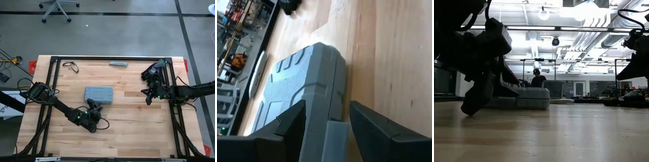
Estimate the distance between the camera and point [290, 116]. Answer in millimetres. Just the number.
77
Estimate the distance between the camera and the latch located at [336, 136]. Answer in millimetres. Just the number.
118
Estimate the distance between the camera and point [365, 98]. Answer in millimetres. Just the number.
131
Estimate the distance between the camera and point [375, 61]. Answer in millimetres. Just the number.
135
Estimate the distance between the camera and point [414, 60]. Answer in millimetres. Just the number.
110
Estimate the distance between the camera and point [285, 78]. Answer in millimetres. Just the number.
161
